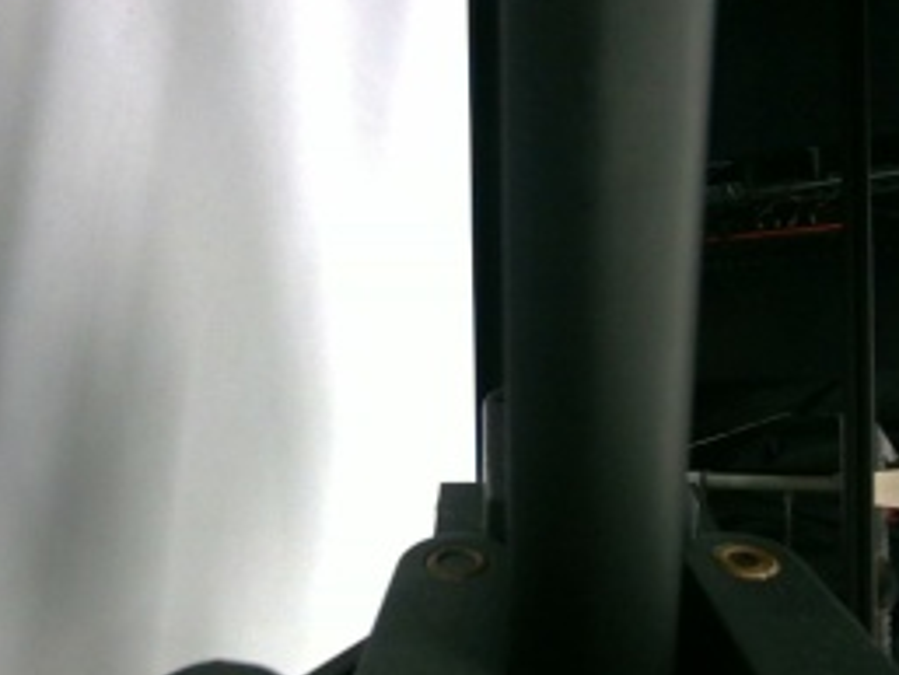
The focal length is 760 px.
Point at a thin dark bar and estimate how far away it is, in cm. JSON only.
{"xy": [606, 40], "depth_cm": 4.3}
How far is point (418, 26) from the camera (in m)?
0.209
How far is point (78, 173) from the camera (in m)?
0.118
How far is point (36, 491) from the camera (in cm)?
11.0
